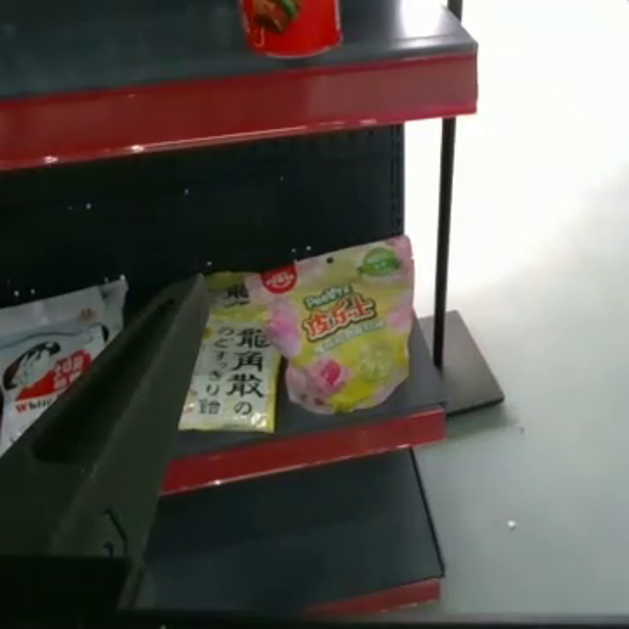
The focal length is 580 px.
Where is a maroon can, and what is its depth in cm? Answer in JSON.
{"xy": [304, 34], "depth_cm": 36.2}
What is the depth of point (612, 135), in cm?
210.9
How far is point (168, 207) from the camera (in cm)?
76.8
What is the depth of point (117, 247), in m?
0.789
